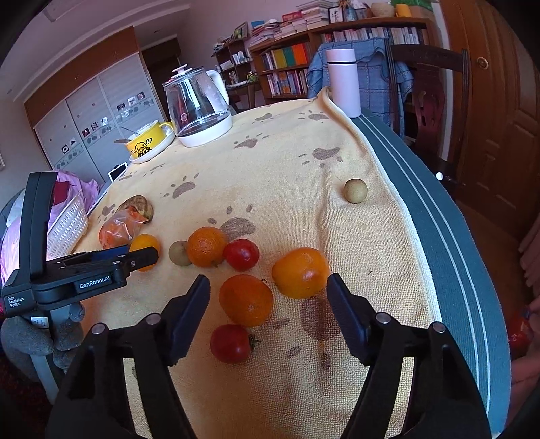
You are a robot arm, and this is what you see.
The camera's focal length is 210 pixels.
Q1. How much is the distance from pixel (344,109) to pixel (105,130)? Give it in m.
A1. 3.848 metres

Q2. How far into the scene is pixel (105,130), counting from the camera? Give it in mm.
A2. Roughly 2475 millimetres.

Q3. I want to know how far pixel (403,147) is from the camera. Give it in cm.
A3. 27.0 centimetres or so.

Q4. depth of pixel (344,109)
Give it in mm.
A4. 381 millimetres.

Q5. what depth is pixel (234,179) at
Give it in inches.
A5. Somewhere near 11.6 inches.

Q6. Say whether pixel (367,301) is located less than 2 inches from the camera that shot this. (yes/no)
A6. no

